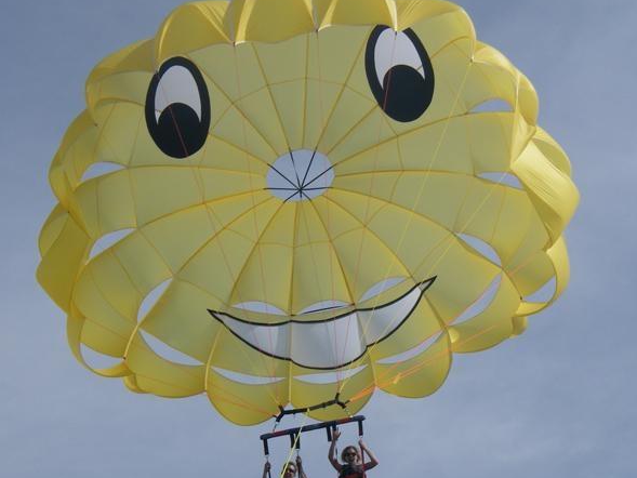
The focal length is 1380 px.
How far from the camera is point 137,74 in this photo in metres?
15.0

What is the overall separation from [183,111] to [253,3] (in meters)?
1.53

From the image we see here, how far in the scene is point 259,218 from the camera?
16178 millimetres

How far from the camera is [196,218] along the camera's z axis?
1592 cm

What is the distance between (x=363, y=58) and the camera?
15.1 m

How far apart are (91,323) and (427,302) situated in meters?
3.86

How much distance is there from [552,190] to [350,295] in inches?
109

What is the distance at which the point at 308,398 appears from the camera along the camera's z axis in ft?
53.4

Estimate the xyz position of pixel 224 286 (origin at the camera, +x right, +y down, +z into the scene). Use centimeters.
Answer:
(-109, 55, 1600)

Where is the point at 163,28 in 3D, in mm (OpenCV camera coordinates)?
(-1637, -2226, 14597)

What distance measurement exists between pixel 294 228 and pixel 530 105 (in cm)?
320

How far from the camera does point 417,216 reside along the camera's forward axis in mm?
15954

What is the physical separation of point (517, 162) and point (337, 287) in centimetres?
269

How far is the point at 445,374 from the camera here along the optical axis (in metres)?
16.0

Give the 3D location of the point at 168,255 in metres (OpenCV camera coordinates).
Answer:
(-1.72, 0.19, 15.74)

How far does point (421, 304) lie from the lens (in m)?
16.0

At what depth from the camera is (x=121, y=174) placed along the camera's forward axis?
15410 millimetres

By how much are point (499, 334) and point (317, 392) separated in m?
2.23
